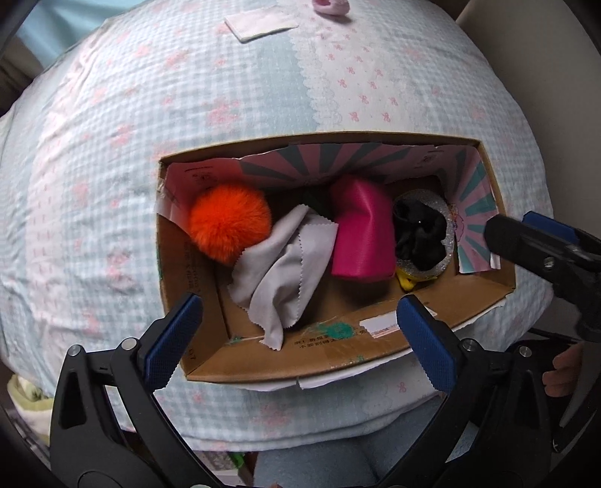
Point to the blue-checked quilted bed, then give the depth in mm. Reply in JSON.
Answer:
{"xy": [113, 150], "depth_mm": 241}

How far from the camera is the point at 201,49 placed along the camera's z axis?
27.1cm

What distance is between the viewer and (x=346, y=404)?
219mm

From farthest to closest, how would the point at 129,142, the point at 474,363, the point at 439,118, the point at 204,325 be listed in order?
the point at 439,118
the point at 129,142
the point at 204,325
the point at 474,363

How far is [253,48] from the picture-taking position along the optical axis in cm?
27.9

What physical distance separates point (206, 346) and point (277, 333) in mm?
63

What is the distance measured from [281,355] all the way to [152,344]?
0.385ft

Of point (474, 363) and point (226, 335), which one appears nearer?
point (474, 363)

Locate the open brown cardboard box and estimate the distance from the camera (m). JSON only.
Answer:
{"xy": [376, 338], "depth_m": 0.160}

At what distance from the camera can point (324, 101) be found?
10.88 inches

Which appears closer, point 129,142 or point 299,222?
point 299,222

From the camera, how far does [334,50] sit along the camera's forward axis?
289 millimetres

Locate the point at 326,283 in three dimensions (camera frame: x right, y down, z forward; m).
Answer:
(0.027, 0.057, 0.241)

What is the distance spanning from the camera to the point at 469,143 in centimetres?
18.2

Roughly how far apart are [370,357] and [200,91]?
364mm

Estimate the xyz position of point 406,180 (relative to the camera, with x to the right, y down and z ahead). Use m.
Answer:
(0.130, -0.060, 0.258)

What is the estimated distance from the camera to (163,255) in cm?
14.5

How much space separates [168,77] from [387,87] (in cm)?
34.2

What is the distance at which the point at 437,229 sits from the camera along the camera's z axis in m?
0.205
